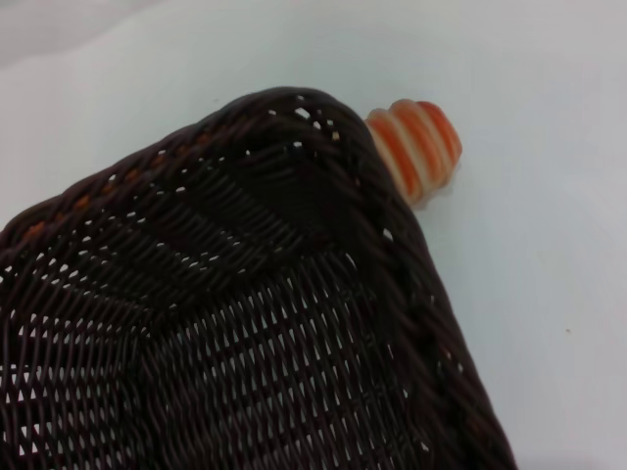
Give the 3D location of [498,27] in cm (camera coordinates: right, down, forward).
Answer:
(11.0, -12.9, 37.1)

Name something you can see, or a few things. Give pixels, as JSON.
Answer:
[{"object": "bread", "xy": [415, 147]}]

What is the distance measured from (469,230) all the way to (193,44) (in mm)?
213

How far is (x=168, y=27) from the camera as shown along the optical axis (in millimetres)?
392

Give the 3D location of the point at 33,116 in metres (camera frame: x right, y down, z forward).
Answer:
(-0.185, -0.078, 0.388)

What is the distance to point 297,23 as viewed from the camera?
38.4 centimetres

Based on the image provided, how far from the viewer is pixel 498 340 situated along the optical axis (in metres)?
0.33

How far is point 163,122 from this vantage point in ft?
1.25

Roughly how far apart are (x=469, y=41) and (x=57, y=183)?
0.27 meters

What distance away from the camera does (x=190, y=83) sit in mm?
383

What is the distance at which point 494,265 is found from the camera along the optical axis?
1.112ft

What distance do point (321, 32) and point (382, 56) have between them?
42 mm

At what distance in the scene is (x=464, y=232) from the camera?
34.5 cm

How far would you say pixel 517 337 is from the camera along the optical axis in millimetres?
330

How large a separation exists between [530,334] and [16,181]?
0.33 metres
